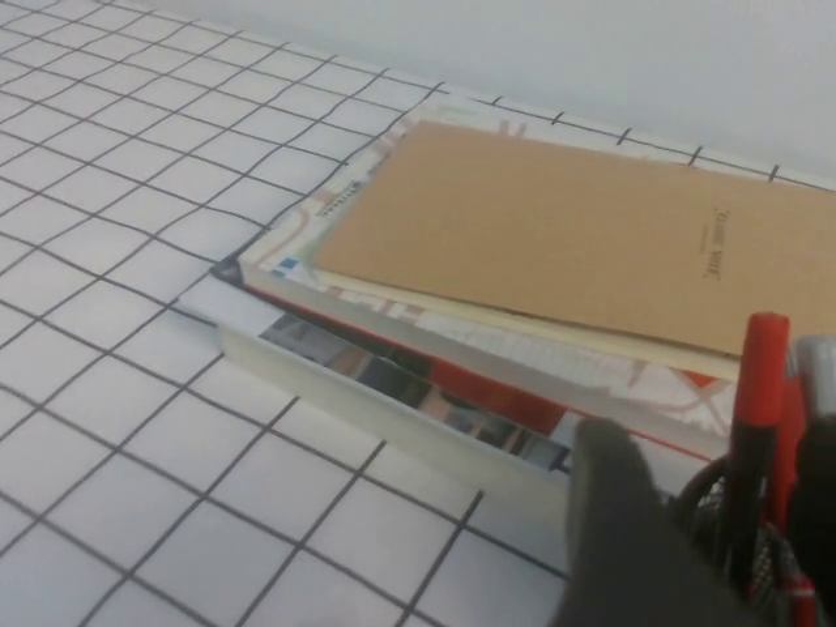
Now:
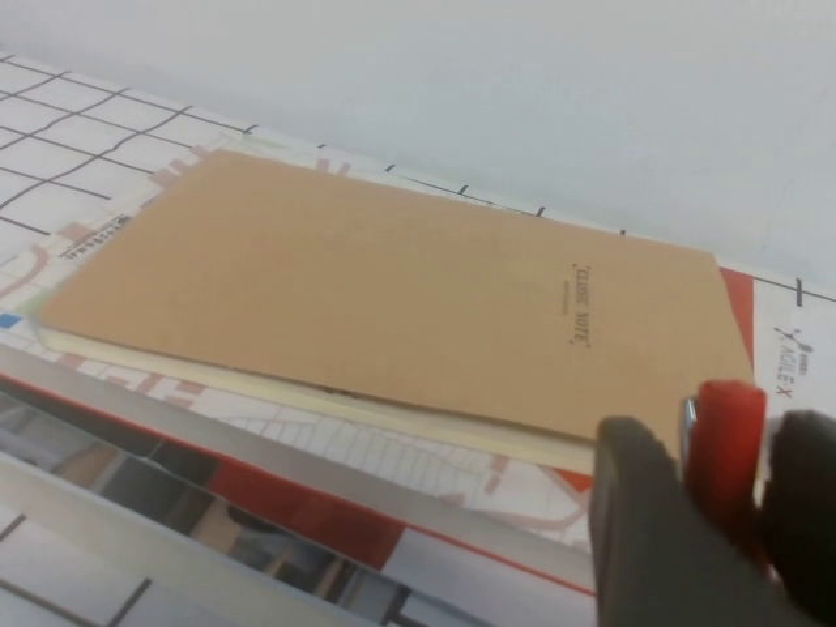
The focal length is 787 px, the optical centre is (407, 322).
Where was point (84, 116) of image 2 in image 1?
[303, 85]
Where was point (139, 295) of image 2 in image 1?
[374, 243]
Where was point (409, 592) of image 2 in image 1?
[568, 451]
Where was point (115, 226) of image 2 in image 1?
[351, 190]
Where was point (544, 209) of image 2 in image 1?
[701, 149]
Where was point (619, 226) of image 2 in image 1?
[771, 161]
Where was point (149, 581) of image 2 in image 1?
[385, 441]
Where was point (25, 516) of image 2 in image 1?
[299, 396]
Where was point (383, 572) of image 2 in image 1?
[550, 438]
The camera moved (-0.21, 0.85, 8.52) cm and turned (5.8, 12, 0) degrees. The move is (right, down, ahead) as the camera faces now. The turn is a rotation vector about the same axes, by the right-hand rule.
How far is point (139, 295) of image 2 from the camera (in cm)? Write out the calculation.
In image 1: (374, 243)
Lens distortion: small
Without the rotation = (374, 243) rotated by (-5.8, -12, 0) degrees = (205, 322)
Parallax in x = 205 - 139 = 66 px
Pixels from centre = 205 - 407 = -202 px
Depth = (focal length * move right - pixels from centre * move ahead) / parallax = (787 * (-0.21) - (-202) * 8.52) / 66 = (-165.27 - (-1721.04)) / 66 = 1555.77 / 66 = 23.6 cm
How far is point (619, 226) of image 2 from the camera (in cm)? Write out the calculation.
In image 1: (771, 161)
Lens distortion: small
Without the rotation = (771, 161) rotated by (-5.8, -12, 0) degrees = (582, 251)
Parallax in x = 582 - 619 = -37 px
Pixels from centre = 582 - 407 = 175 px
Depth = (focal length * move right - pixels from centre * move ahead) / parallax = (787 * (-0.21) - 175 * 8.52) / (-37) = (-165.27 - 1491) / (-37) = -1656.27 / (-37) = 44.8 cm
